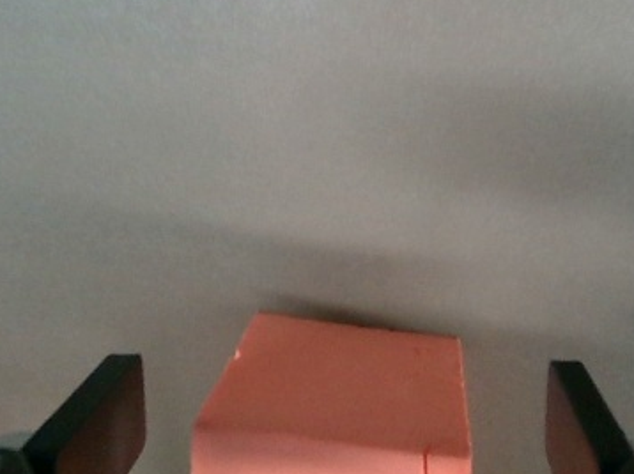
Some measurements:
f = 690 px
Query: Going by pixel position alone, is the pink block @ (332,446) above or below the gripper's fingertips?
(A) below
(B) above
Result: (A)
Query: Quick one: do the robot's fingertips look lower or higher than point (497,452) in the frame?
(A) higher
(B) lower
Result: (A)
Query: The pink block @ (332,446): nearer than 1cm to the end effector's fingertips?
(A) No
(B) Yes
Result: (A)
